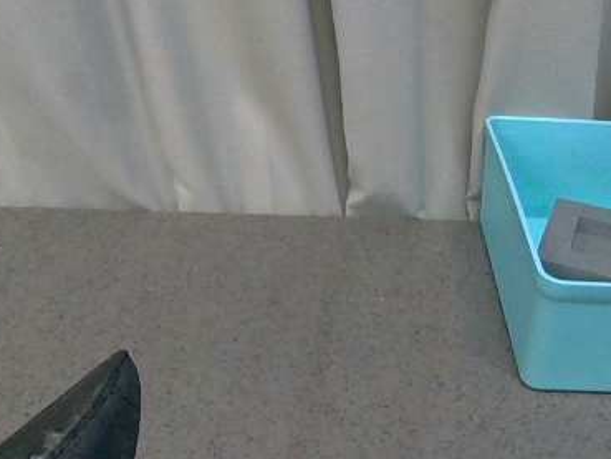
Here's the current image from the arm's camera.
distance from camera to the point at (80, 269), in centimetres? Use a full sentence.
Looking through the camera, the point at (80, 269) is about 57.5 centimetres away.
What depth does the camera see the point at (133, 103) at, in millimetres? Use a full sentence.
Relative to the camera, the point at (133, 103) sits at a depth of 603 millimetres.
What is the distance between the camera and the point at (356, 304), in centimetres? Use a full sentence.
The depth of the point at (356, 304) is 53.1 centimetres.
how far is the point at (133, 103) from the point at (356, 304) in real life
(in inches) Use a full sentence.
Measured in 3D, the distance from the point at (356, 304) to the point at (133, 103) is 10.6 inches.
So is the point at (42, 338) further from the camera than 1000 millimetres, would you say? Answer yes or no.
No
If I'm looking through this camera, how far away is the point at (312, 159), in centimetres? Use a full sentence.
Seen from the camera, the point at (312, 159) lies at a depth of 60.7 centimetres.
